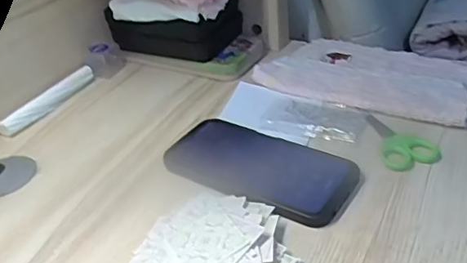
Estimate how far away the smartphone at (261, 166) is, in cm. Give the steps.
Edges: (181, 137), (347, 200)
Physical size across the view ≈ 15.5 cm
Size in the image = sqrt((347 - 181)^2 + (200 - 137)^2) = 178 px
Focal length ≈ 510 px
Depth = focal length * physical size / size in the image = 510 * 15.5 / 178 = 44.4 cm
